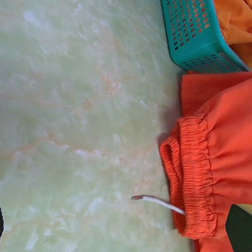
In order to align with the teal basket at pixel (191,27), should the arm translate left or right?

For the teal basket at pixel (191,27), it's right.

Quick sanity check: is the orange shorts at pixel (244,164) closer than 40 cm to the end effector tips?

Yes.

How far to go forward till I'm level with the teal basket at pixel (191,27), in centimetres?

Around 38 cm to go.

